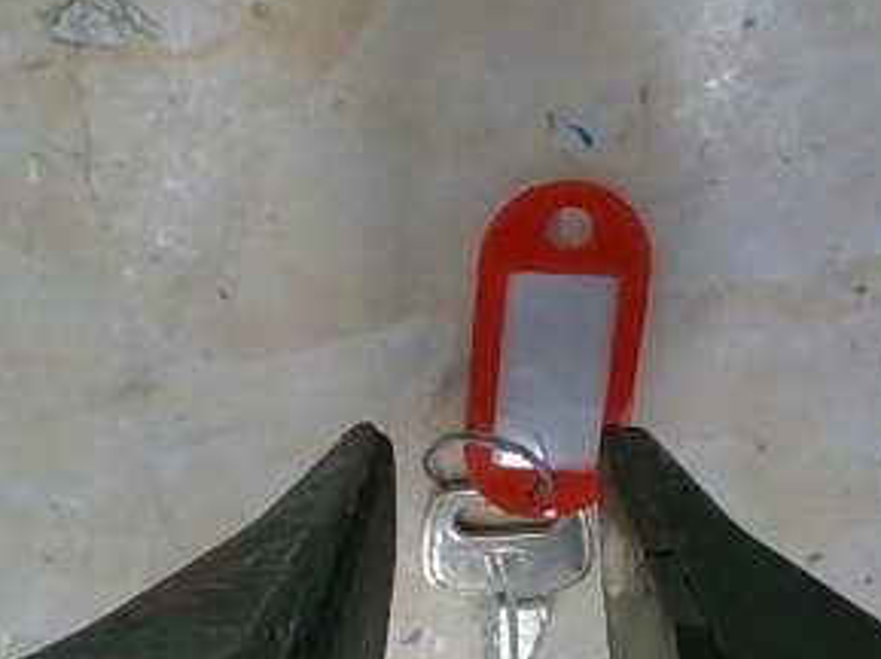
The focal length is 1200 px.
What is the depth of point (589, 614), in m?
0.181
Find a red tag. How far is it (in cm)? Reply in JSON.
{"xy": [565, 257], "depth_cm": 15.1}
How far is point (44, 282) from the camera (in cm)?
15.2
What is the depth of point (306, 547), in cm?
10.0
